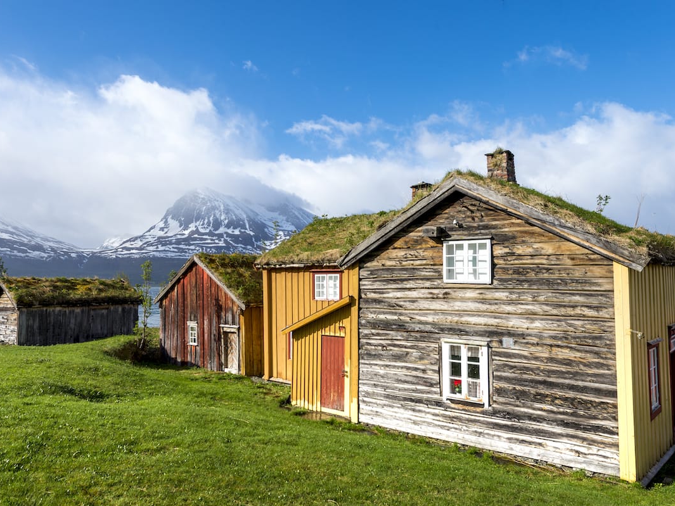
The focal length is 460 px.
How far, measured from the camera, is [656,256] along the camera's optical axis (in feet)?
38.6

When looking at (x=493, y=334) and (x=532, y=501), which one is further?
(x=493, y=334)

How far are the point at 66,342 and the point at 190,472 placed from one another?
25.7m

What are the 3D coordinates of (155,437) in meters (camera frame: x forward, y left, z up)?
(10.37, 4.16, -4.22)

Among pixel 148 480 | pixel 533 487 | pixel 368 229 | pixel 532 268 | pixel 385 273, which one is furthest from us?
pixel 368 229

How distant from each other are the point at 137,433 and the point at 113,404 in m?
3.80

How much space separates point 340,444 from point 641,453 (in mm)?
7225

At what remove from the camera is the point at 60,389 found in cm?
1399

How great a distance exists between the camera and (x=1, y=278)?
29270 millimetres

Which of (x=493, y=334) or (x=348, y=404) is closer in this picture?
(x=493, y=334)

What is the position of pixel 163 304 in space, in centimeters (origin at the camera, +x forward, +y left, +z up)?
(2761, 1057, -313)

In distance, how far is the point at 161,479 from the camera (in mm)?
8258

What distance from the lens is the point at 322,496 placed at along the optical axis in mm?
8472

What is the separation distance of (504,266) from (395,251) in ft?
11.1

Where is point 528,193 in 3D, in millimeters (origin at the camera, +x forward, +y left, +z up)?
(13066, -5350, 1667)

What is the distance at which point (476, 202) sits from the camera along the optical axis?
13.4 meters

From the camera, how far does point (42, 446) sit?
903 centimetres

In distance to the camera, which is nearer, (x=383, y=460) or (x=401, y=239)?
(x=383, y=460)

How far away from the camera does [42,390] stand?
13.4m

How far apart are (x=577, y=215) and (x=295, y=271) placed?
12.4 meters

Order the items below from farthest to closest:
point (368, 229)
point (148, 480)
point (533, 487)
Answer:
point (368, 229) > point (533, 487) > point (148, 480)

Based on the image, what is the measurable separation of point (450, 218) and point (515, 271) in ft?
7.87

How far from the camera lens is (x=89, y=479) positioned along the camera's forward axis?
799cm
